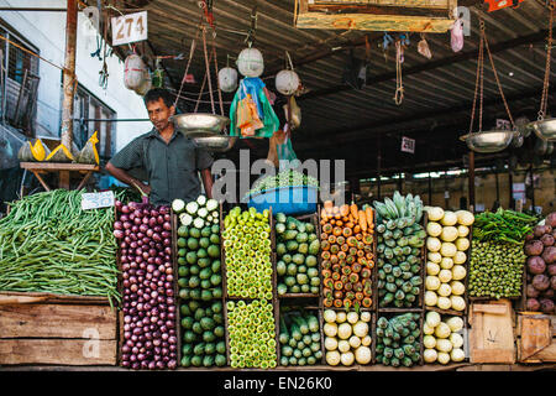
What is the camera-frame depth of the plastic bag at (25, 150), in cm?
337.1
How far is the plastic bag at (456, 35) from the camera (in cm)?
388.3
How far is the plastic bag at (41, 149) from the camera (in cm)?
339.8
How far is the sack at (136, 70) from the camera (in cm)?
434.0
